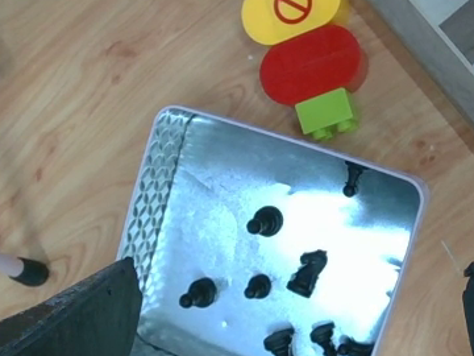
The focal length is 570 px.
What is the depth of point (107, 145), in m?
0.414
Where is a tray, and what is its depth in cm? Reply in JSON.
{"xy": [158, 187], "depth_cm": 38.6}
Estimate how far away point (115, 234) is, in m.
0.417
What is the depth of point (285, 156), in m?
0.377
